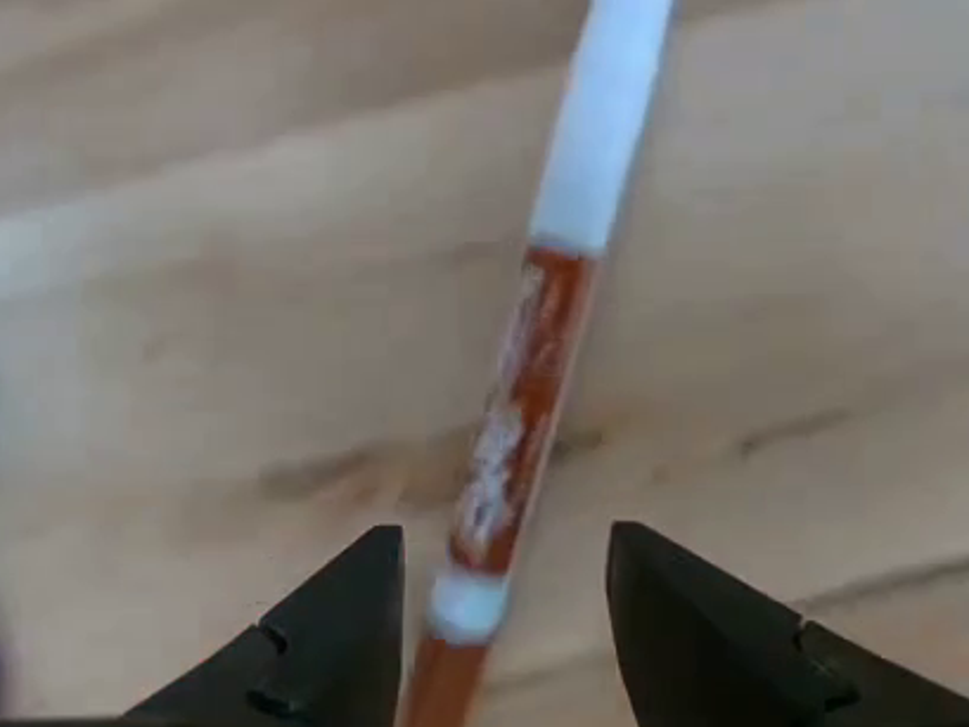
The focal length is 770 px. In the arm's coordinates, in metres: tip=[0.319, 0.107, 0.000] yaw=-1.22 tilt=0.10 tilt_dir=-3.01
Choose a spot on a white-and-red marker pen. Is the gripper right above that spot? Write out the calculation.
White-and-red marker pen: at (534, 351)
Spot straight below the gripper: (507, 515)
Gap right in the picture ~ 0.003 m
Gap up in the picture ~ 0.026 m
Picture right, in the arm's axes = (cos(yaw), sin(yaw)) = (cos(-1.22), sin(-1.22)) = (0.344, -0.939)
Picture up, in the arm's axes = (-sin(yaw), cos(yaw)) = (0.939, 0.344)
Move = gap right * picture right + gap up * picture up = 0.003 * (0.344, -0.939) + 0.026 * (0.939, 0.344) = (0.025, 0.006) m
Goal = tip + move = (0.319, 0.107) + (0.025, 0.006) = (0.344, 0.113) m
Length of the move = sqrt(0.025**2 + 0.006**2) = 0.026 m
Lined up (within 0.02 m)? 0.026 >= 0.02, so no
